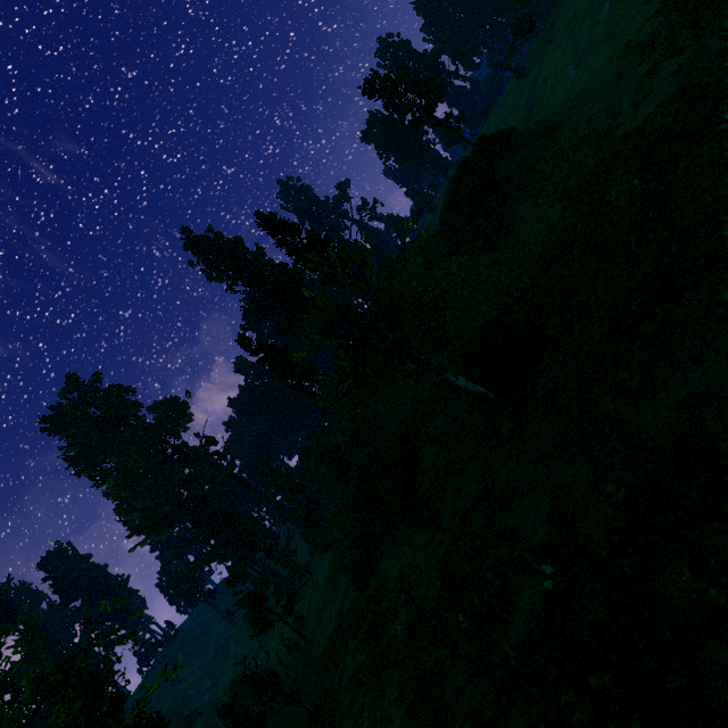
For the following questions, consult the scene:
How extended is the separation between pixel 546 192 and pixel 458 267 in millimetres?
7646

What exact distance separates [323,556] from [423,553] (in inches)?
1779

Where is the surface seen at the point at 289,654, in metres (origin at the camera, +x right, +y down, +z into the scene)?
(-10.09, 39.35, 49.28)

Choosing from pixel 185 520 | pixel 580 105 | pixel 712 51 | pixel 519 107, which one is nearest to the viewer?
pixel 712 51

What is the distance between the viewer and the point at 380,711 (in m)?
13.7

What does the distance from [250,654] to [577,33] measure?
106m

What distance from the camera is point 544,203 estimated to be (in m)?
23.1

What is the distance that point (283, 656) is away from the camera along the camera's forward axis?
5597 centimetres

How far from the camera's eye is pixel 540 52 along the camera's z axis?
57.2 metres

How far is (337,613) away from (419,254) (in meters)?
34.0

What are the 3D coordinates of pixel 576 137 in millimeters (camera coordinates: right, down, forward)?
(13541, -14485, 23234)

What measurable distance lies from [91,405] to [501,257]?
86.6 meters

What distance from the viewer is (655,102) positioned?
17.4m

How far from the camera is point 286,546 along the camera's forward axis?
64938 mm

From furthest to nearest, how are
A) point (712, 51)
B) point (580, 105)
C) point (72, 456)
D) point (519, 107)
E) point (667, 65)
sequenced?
1. point (72, 456)
2. point (519, 107)
3. point (580, 105)
4. point (667, 65)
5. point (712, 51)

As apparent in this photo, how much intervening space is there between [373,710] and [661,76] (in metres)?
32.1

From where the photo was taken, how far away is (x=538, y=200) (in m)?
23.8

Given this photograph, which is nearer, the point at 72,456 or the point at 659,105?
the point at 659,105

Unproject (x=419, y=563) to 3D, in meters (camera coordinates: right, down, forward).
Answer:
(2.80, 10.14, 18.48)

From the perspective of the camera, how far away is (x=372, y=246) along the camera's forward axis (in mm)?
15297

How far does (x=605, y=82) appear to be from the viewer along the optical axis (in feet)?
85.8

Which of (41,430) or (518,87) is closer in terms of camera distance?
(518,87)

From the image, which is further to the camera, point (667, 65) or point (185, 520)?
point (185, 520)
